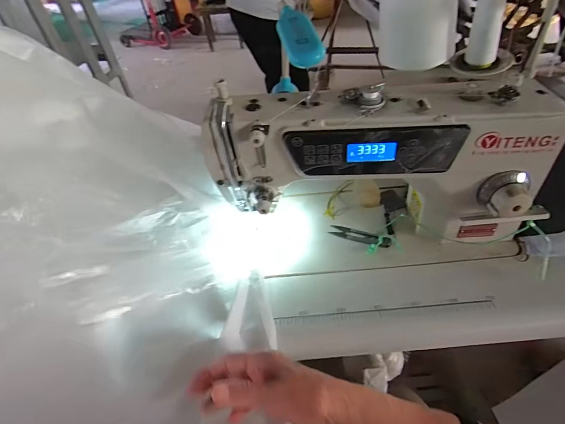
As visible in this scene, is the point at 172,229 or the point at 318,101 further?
the point at 172,229

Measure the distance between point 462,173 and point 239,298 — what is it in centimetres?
32.3

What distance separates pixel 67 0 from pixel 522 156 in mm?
1750

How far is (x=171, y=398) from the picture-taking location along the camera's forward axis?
0.38 meters

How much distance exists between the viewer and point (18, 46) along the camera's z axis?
0.47 metres

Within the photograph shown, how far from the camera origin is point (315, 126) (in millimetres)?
366

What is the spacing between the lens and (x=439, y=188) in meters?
0.42

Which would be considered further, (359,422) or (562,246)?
(562,246)

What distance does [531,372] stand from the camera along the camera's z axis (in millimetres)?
793

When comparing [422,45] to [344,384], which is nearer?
[344,384]

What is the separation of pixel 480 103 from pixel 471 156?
5.9 cm

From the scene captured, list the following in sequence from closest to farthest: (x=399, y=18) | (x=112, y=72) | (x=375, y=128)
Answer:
(x=375, y=128) < (x=399, y=18) < (x=112, y=72)

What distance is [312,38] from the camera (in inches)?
9.81

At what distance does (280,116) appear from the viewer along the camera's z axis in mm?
372

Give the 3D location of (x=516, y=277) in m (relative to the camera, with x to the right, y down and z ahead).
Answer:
(0.335, 0.094, 0.447)

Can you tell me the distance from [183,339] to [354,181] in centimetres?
35.4

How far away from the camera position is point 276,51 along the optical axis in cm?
160.5

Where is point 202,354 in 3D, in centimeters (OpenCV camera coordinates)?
(-9.0, 16.5, 40.0)

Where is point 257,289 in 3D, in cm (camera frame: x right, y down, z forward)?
(-3.2, 10.3, 45.3)

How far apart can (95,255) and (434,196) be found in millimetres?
407

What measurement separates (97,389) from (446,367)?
0.78m

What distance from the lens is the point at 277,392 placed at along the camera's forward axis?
0.30 m

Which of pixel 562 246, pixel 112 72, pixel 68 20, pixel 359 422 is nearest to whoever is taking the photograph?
pixel 359 422
